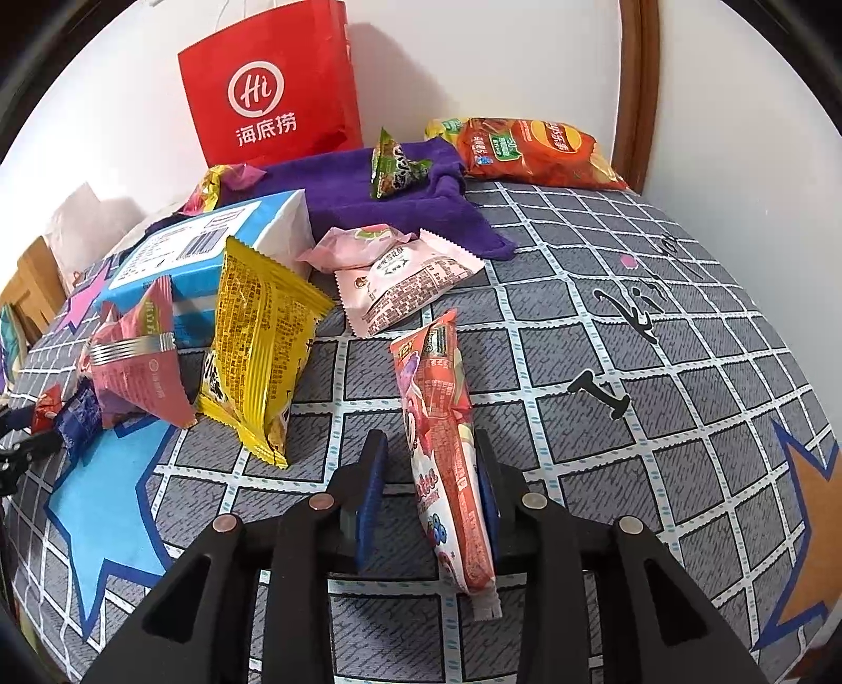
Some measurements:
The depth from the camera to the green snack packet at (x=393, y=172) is 267 millimeters.
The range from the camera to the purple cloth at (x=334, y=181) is 326 millimeters.
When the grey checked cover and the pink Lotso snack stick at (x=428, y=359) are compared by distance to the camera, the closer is the pink Lotso snack stick.
